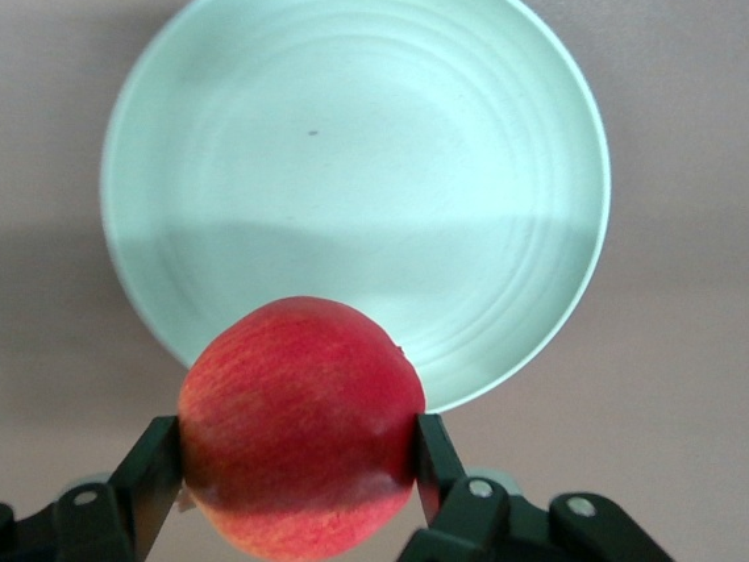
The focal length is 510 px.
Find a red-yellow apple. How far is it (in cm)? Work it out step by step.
Pixel: (302, 416)
Opposite edges: (201, 507), (402, 353)
Size in the image = √((402 − 201)² + (507 − 353)²) = 253 px
Actual size ≈ 7.7 cm
Depth = focal length × actual size / size in the image = 510 × 7.7 / 253 = 15.5 cm
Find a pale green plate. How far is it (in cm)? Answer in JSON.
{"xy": [353, 167], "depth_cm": 24.5}
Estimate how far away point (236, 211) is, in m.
0.254
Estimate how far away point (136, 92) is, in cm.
21.8
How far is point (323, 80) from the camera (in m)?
0.229
